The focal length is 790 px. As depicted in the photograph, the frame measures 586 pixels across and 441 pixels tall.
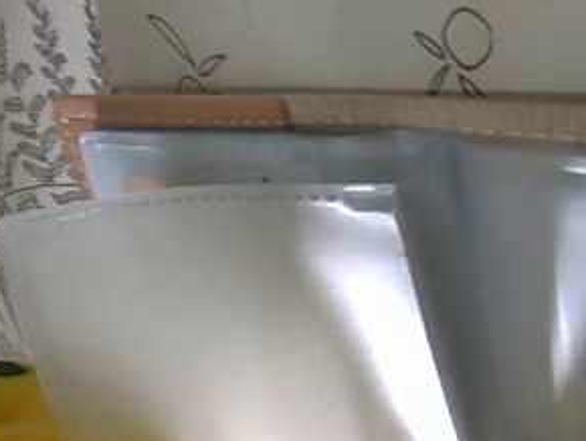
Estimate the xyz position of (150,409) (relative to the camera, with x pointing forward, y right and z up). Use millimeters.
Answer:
(113, -20, -27)

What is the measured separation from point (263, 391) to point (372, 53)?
0.043 meters

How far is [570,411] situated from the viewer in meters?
0.074

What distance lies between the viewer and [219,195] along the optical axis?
9.2 cm

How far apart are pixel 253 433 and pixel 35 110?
90 millimetres

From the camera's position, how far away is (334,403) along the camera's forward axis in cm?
9.3

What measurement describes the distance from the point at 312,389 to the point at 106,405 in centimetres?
3.2

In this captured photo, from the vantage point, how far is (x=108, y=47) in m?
0.133

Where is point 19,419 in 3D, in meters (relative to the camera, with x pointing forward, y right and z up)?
(0.116, -0.038, -0.028)

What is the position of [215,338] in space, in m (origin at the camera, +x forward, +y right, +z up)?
(0.101, -0.010, -0.015)

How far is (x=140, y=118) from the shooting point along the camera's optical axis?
12.6 cm

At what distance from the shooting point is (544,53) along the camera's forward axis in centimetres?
6.8

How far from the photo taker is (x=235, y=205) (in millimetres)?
91

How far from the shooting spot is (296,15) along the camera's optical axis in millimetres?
94

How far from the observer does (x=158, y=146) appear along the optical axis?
0.116 m
